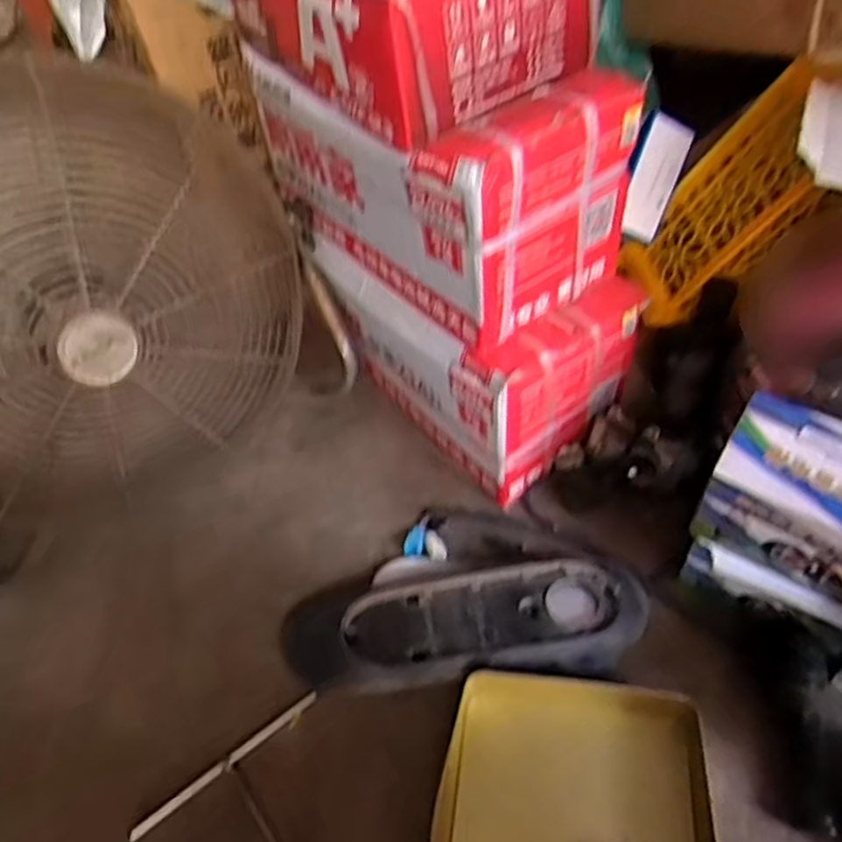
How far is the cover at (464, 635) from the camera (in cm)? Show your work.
Endpoints: (280, 639), (648, 604)
True size ≈ 37.9 cm
Size in pixels = √((648 - 280)² + (639 - 604)²) = 370 px
Focal length ≈ 690 px
Depth = focal length × true size / size in pixels = 690 × 37.9 / 370 = 70.7 cm
